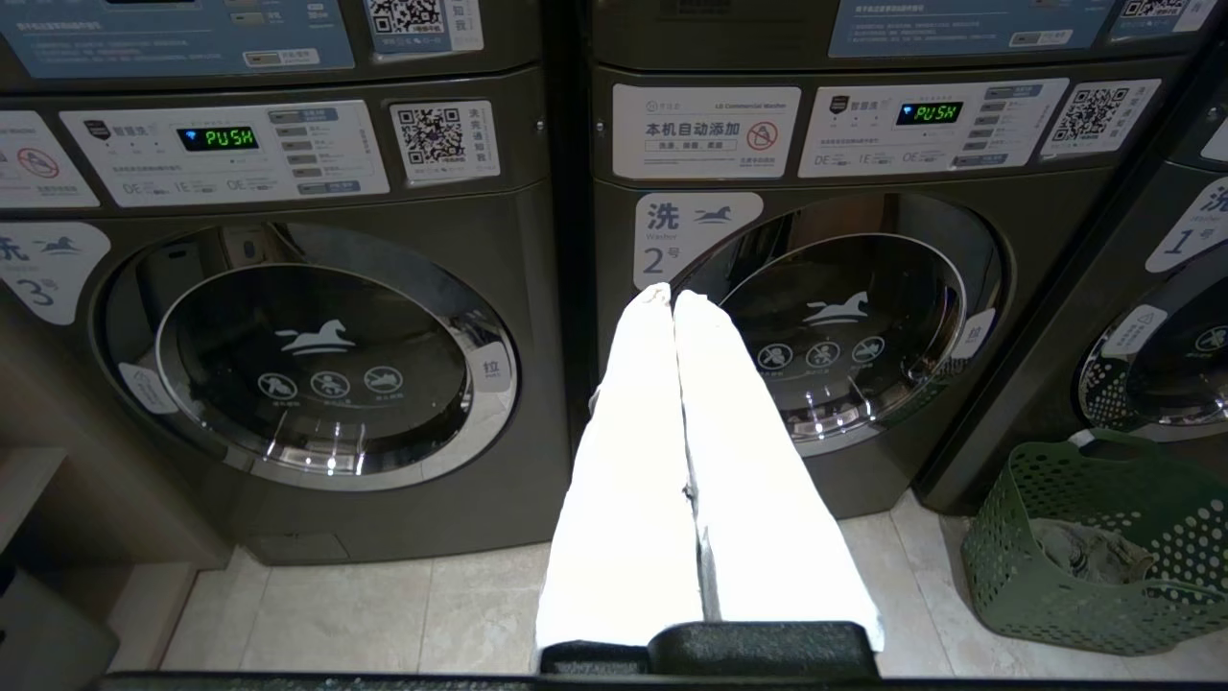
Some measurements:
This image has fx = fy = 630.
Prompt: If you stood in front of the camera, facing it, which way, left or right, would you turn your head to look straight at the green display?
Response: right

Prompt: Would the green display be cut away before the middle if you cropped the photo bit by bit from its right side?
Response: no

